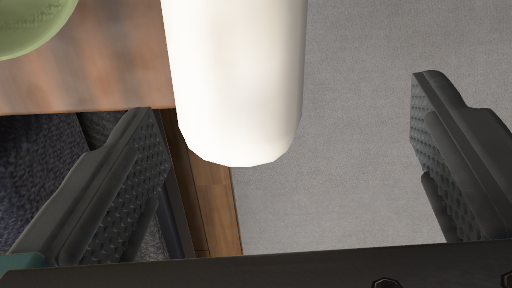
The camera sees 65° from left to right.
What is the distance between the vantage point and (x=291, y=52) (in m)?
0.184

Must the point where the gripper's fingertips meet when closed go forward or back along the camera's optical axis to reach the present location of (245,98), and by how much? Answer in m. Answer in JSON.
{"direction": "forward", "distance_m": 0.034}

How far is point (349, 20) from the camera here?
3.378 ft

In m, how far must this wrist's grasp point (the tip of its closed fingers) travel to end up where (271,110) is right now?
0.041

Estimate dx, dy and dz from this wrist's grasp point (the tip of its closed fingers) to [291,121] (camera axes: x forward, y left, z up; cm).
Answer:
(5.3, -0.9, 0.3)

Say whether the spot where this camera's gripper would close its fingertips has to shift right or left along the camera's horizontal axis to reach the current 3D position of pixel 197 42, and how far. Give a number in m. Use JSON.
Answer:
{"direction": "left", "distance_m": 0.035}

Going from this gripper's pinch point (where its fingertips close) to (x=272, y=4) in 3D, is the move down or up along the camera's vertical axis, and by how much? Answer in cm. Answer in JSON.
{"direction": "up", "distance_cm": 4.9}

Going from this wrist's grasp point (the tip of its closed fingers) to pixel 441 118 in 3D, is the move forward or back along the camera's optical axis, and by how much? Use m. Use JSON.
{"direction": "back", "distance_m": 0.042}

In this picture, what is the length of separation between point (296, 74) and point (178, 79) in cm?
5.7

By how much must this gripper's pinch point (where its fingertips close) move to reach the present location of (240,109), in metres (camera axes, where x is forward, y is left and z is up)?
(0.037, 0.016, 0.008)

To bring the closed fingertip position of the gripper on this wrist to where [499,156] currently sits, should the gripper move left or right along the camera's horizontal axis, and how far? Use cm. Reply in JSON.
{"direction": "right", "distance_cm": 4.7}

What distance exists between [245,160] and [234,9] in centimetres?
7.9

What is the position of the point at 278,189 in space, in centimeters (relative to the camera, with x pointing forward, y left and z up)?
(135.7, -7.6, -15.4)

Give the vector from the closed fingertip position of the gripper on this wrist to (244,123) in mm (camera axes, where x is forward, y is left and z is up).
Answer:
(41, 15, 2)

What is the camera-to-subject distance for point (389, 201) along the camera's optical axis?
4.432ft

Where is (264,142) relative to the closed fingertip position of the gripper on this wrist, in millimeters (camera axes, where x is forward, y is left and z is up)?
(49, 5, -7)

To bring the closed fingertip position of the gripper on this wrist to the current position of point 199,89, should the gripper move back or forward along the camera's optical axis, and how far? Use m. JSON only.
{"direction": "forward", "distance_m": 0.035}

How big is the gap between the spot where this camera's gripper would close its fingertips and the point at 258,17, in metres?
0.047

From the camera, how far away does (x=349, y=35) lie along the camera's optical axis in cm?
105.1
